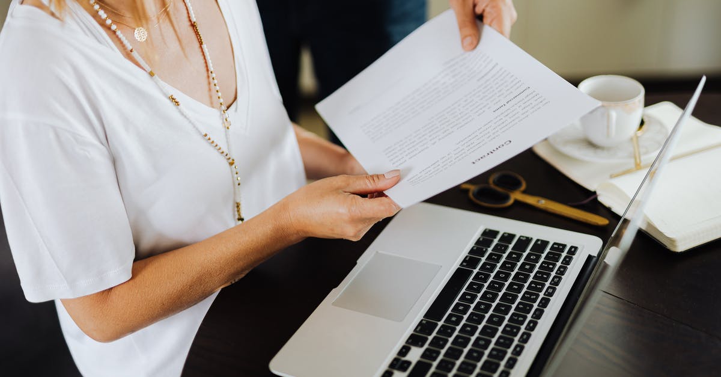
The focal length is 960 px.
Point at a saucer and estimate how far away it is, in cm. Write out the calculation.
Pixel: (610, 154)
Edge pixels: (551, 144), (664, 140)
Size in pixels = √((664 - 551)² + (144 - 140)²) = 113 px
True size ≈ 13.4 cm
Distance from the camera = focal length × true size / size in pixels = 960 × 13.4 / 113 = 113.8 cm
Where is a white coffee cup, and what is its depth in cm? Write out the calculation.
Pixel: (612, 109)
Edge pixels: (605, 146), (619, 76)
Size in pixels = √((619 - 605)² + (146 - 76)²) = 71 px
True size ≈ 8.2 cm
Distance from the camera = focal length × true size / size in pixels = 960 × 8.2 / 71 = 110.9 cm
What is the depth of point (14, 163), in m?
0.896
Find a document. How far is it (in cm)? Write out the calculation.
Pixel: (447, 108)
Edge pixels: (331, 128), (595, 100)
Size in pixels = √((595 - 331)² + (128 - 100)²) = 265 px
True size ≈ 27.3 cm
Distance from the camera = focal length × true size / size in pixels = 960 × 27.3 / 265 = 98.9 cm
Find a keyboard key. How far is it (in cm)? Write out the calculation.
Pixel: (448, 294)
Edge pixels: (430, 319), (466, 269)
Size in pixels = √((466 - 430)² + (319 - 269)²) = 62 px
True size ≈ 6.0 cm
Distance from the camera = focal length × true size / size in pixels = 960 × 6.0 / 62 = 92.9 cm
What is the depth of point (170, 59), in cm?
104.6
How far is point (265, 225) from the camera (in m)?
0.972
